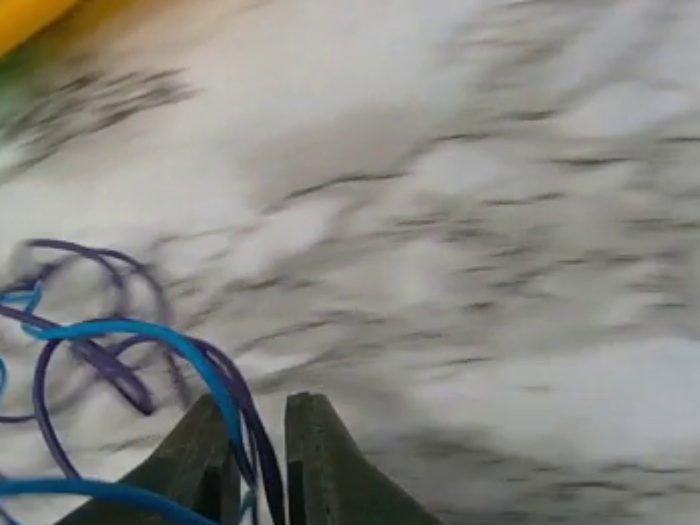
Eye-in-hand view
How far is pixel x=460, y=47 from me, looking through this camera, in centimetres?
20.1 centimetres
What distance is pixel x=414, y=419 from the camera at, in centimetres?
18.1 centimetres
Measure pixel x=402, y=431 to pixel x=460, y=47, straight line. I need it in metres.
0.096 metres
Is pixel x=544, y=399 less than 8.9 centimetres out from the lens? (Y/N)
N
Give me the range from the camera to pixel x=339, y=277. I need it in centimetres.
19.7 centimetres
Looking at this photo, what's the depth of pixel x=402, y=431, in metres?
0.181 metres
